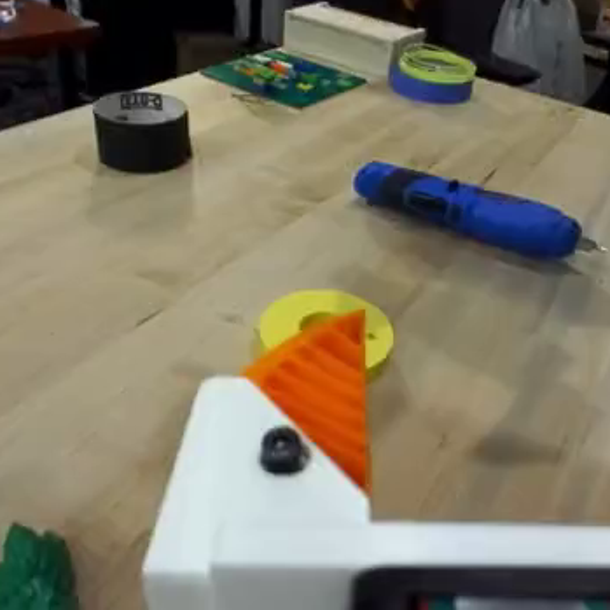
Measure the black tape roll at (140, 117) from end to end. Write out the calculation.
Physical size ≈ 8.0 cm
Opposite edges: (97, 132), (187, 132)
Size in pixels = 187 - 97 = 90 px
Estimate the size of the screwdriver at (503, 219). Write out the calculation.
Physical size ≈ 24.0 cm
Opposite edges: (358, 175), (605, 251)
Size in pixels = √((605 - 358)² + (251 - 175)²) = 258 px
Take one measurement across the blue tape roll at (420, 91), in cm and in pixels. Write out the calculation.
Physical size ≈ 11.2 cm
Opposite edges: (390, 79), (469, 96)
Size in pixels = √((469 - 390)² + (96 - 79)²) = 81 px
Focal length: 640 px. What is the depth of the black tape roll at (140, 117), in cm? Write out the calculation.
Distance from the camera = focal length · physical size / size in pixels = 640 · 8.0 / 90 = 56.9 cm
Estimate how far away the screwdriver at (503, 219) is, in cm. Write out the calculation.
Distance from the camera = focal length · physical size / size in pixels = 640 · 24.0 / 258 = 59.5 cm
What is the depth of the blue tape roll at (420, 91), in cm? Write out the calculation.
Distance from the camera = focal length · physical size / size in pixels = 640 · 11.2 / 81 = 88.5 cm
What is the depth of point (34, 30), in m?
1.227
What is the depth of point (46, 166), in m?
0.585
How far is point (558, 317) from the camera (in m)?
0.497
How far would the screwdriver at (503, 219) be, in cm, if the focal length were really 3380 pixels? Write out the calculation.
Distance from the camera = focal length · physical size / size in pixels = 3380 · 24.0 / 258 = 314.4 cm
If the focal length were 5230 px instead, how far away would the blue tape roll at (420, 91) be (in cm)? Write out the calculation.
Distance from the camera = focal length · physical size / size in pixels = 5230 · 11.2 / 81 = 723.2 cm
